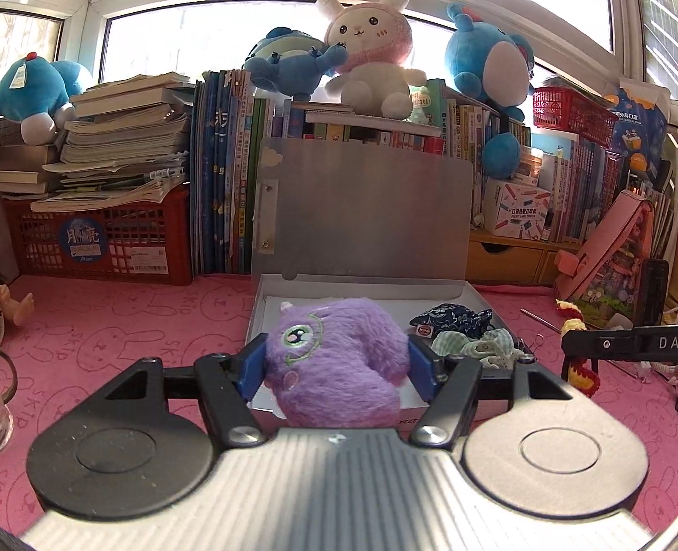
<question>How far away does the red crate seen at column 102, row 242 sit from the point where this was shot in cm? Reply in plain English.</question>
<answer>The range from the camera to the red crate seen at column 102, row 242 is 37.8 cm.</answer>
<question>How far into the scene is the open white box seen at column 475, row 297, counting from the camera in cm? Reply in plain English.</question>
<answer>In camera coordinates, the open white box seen at column 475, row 297 has a depth of 42.2 cm.</answer>
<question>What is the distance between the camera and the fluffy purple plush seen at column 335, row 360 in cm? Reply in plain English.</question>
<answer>The camera is separated from the fluffy purple plush seen at column 335, row 360 by 12.1 cm.</answer>
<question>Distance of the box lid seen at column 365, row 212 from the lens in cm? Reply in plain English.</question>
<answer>The box lid seen at column 365, row 212 has a depth from the camera of 43.8 cm.</answer>
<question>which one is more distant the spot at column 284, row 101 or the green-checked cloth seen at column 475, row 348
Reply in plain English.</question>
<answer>When the spot at column 284, row 101 and the green-checked cloth seen at column 475, row 348 are compared by camera distance, the farther is the spot at column 284, row 101.</answer>
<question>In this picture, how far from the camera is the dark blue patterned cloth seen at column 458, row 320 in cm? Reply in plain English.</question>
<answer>The camera is separated from the dark blue patterned cloth seen at column 458, row 320 by 34.4 cm.</answer>
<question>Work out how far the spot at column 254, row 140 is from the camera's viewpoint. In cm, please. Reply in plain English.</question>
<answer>Looking through the camera, the spot at column 254, row 140 is about 40.3 cm away.</answer>
